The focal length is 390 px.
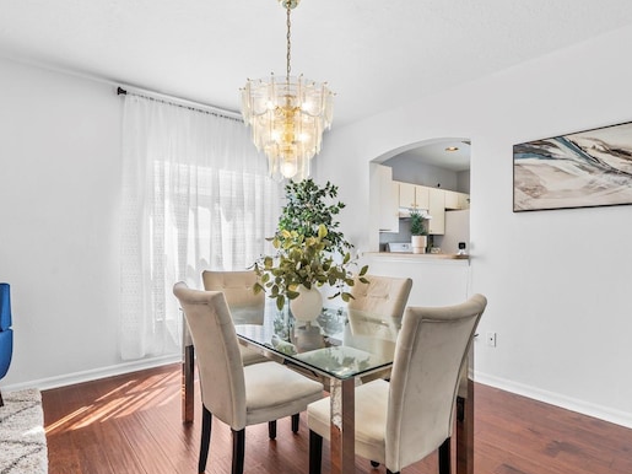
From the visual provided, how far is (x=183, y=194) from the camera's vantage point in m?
3.77

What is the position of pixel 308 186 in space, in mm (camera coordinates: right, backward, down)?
(-76, -4145, -544)

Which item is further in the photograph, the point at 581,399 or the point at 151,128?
the point at 151,128

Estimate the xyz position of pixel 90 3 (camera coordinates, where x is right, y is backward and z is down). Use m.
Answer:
(-1.31, -2.29, -1.36)

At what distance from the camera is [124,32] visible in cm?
260

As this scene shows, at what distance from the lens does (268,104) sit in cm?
229

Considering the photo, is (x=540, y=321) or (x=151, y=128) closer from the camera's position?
(x=540, y=321)

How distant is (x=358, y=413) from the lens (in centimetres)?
159

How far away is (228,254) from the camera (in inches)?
160

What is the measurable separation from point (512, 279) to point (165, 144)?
10.8 feet

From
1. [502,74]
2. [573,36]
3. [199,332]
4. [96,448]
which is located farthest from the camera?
[502,74]

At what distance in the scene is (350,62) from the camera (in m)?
3.00

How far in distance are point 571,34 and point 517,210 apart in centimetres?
123

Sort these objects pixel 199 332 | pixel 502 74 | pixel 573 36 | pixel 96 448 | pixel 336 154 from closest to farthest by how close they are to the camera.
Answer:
pixel 199 332 < pixel 96 448 < pixel 573 36 < pixel 502 74 < pixel 336 154

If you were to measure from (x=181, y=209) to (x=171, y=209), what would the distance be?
9 cm

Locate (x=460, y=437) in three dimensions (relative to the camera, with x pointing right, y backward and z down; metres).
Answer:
(0.68, -1.80, 0.95)

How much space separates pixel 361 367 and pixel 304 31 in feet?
7.09

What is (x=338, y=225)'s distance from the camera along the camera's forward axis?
4247 mm

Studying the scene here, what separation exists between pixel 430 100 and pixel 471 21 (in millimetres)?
1224

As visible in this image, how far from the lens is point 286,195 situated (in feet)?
14.3

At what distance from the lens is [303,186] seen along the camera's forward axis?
4.16 meters

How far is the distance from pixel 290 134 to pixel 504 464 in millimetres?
2155

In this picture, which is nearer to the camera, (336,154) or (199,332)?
(199,332)
